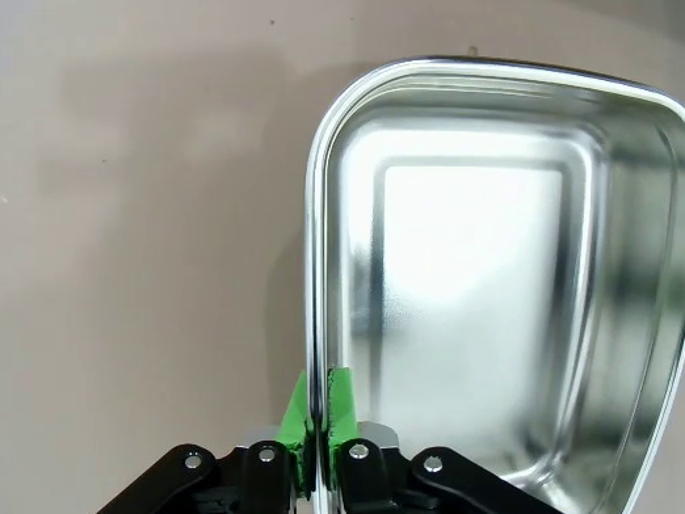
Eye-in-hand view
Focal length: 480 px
**Which is the more faraway one, the spot at pixel column 61, row 460 or the spot at pixel column 71, row 151?**
The spot at pixel column 61, row 460 is more distant.

**Determine whether the spot at pixel column 402, row 264 is positioned farther from the camera than the spot at pixel column 155, row 64. Answer yes or no.**
yes

**How far away from the viewer does the spot at pixel column 252, row 245 sit?**
Approximately 16.0 centimeters.

